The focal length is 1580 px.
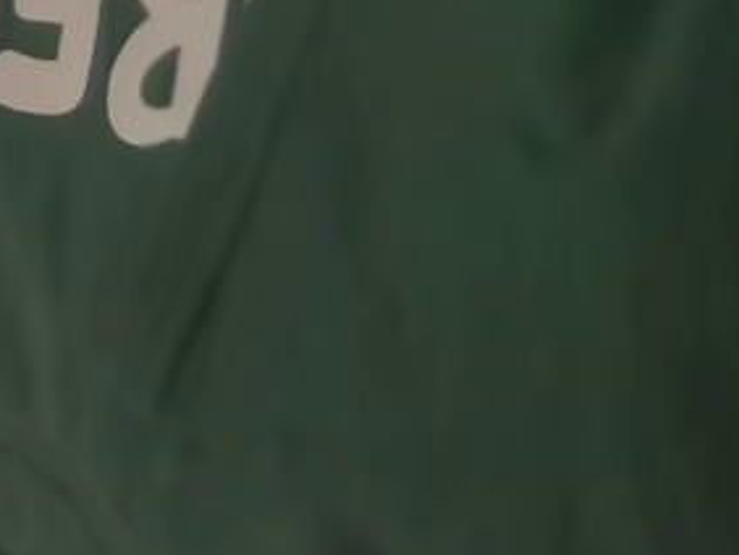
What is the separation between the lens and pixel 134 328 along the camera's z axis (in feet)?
1.06

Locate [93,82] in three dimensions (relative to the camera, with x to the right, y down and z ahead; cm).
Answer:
(-5.9, -4.2, 34.8)

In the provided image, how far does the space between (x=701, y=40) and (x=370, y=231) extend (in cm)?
7.5

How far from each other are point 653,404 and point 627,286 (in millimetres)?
18

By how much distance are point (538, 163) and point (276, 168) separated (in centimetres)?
7.1

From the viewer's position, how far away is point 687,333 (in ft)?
0.75

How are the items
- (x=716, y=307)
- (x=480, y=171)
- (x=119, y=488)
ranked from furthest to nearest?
(x=119, y=488)
(x=480, y=171)
(x=716, y=307)

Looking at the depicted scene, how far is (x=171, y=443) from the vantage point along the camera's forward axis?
0.31m

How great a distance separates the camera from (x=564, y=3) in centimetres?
23.8

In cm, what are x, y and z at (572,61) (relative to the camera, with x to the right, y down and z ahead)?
(3.1, -3.3, 23.9)

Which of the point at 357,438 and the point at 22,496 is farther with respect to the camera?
the point at 22,496

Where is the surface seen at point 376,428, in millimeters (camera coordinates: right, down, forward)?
(1, 26, 272)

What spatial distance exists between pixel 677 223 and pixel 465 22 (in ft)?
0.22

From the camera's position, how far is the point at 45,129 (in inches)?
13.97

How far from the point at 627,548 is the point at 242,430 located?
0.09 m

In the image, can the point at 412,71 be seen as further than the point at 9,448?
No

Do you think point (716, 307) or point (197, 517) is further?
point (197, 517)

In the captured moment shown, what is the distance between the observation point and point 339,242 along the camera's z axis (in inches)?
11.32

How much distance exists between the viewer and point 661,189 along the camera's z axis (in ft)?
0.76

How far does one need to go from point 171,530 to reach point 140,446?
0.063 ft

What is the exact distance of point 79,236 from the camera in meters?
0.34

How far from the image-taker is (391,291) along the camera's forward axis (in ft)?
0.90

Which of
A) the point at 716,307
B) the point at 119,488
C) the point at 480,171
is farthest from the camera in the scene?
the point at 119,488
